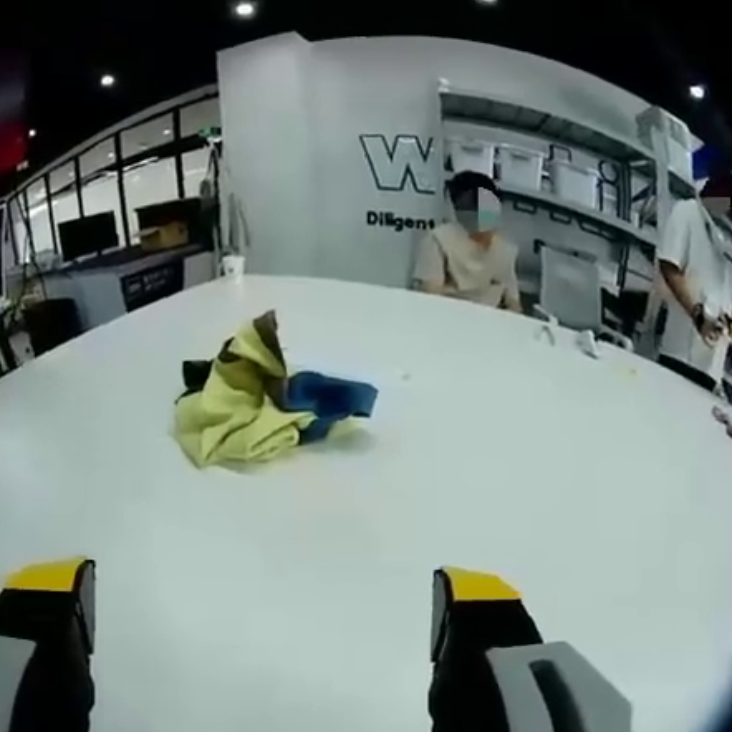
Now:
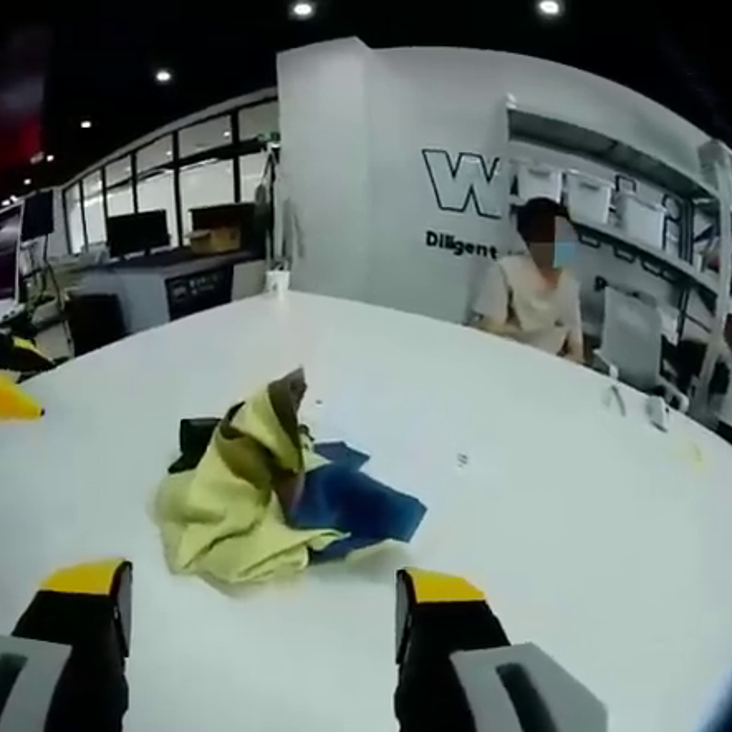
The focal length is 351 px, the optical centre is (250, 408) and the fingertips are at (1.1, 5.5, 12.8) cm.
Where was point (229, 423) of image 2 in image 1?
[226, 350]
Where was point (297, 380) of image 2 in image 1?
[272, 318]
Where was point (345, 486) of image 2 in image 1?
[317, 385]
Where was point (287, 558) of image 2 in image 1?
[283, 434]
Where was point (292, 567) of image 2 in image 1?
[288, 441]
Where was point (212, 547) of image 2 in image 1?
[226, 438]
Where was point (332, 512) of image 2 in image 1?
[310, 401]
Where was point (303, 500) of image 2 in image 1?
[289, 394]
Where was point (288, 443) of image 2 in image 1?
[273, 357]
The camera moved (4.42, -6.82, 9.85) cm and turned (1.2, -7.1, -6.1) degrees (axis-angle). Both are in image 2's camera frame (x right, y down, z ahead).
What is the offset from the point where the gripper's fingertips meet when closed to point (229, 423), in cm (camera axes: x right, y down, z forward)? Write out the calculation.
Same point in image 1: (226, 350)
Lens distortion: small
Without the rotation = (226, 350) rotated by (-1.2, 7.1, 6.1) degrees = (275, 358)
Parallax in y = 358 − 423 = -65 px
Pixels from centre = 358 − 408 = -50 px
Depth = (focal length × move down − pixels from centre × move ahead) / parallax = (351 × (-6.82) − (-50) × 9.85) / (-65) = (-2393.82 − (-492.5)) / (-65) = -1901.32 / (-65) = 29.3 cm
Right of the camera = (x − centre x) × depth / focal length = (229 − 250) × 29.3 / 351 = -1.8 cm
Down from the camera = (y − centre y) × depth / focal length = (423 − 408) × 29.3 / 351 = 1.3 cm
Offset = (right, down, depth) − fingertips = (-1.8, 1.3, 29.3) − (1.1, 5.5, 12.8) = (-2.9, -4.2, 16.5) cm
Is that point where the fingertips would close? no
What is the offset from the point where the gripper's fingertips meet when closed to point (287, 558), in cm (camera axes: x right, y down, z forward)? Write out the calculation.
Same point in image 1: (283, 434)
Lens distortion: too large to triangulate
Estimated depth ≈ 23.1 cm
Right of the camera ≈ 2.6 cm
Down from the camera ≈ 10.6 cm
Offset = (right, down, depth) − fingertips = (2.6, 10.6, 23.1) − (1.1, 5.5, 12.8) = (1.5, 5.1, 10.3) cm
Is that point where the fingertips would close? no
